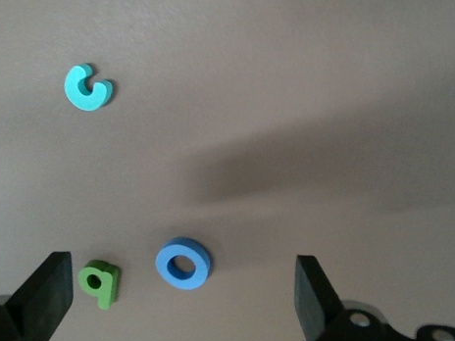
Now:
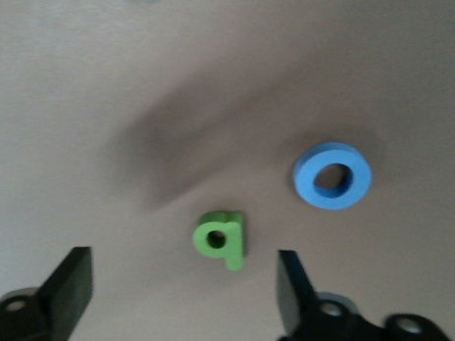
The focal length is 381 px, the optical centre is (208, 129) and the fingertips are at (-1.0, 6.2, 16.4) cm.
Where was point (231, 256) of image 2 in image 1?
[102, 297]
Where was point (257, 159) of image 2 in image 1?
[136, 233]
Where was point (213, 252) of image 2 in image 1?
[90, 290]
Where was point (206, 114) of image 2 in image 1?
[106, 193]
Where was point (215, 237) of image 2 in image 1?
[94, 279]
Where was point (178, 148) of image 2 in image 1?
[82, 210]
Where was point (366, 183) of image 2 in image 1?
[203, 277]
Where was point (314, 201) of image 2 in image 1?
[166, 277]
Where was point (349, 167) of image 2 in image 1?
[193, 261]
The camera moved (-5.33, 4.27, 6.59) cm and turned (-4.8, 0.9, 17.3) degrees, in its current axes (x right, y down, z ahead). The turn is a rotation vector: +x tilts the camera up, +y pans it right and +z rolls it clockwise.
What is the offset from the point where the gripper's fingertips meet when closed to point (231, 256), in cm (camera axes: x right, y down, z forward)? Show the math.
Match in image 1: (102, 297)
Lens distortion: small
With the camera's turn undone = (102, 297) rotated by (4.8, -0.9, -17.3) degrees = (148, 285)
Shift in x = 148 - 231 = -83 px
Pixels from centre = 148 - 208 = -60 px
Depth = (focal length * move right - pixels from centre * move ahead) / shift = (381 * (-5.33) - (-60) * 6.59) / (-83) = (-2030.73 - (-395.4)) / (-83) = -1635.33 / (-83) = 19.7 cm
Right of the camera = (x - centre x) * depth / focal length = (231 - 208) * 19.7 / 381 = 1.2 cm
Down from the camera = (y - centre y) * depth / focal length = (256 - 129) * 19.7 / 381 = 6.6 cm
From the fingertips = (right, down, depth) - fingertips = (1.2, 6.6, 19.7) - (-1.0, 6.2, 16.4) = (2.2, 0.4, 3.3) cm
Between the fingers? no
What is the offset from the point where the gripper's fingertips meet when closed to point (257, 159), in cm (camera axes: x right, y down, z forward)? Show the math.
Match in image 1: (136, 233)
Lens distortion: small
With the camera's turn undone = (136, 233) rotated by (4.8, -0.9, -17.3) degrees = (160, 217)
Shift in x = 160 - 257 = -97 px
Pixels from centre = 160 - 208 = -48 px
Depth = (focal length * move right - pixels from centre * move ahead) / shift = (381 * (-5.33) - (-48) * 6.59) / (-97) = (-2030.73 - (-316.32)) / (-97) = -1714.41 / (-97) = 17.7 cm
Right of the camera = (x - centre x) * depth / focal length = (257 - 208) * 17.7 / 381 = 2.3 cm
Down from the camera = (y - centre y) * depth / focal length = (159 - 129) * 17.7 / 381 = 1.4 cm
From the fingertips = (right, down, depth) - fingertips = (2.3, 1.4, 17.7) - (-1.0, 6.2, 16.4) = (3.3, -4.8, 1.3) cm
Between the fingers? no
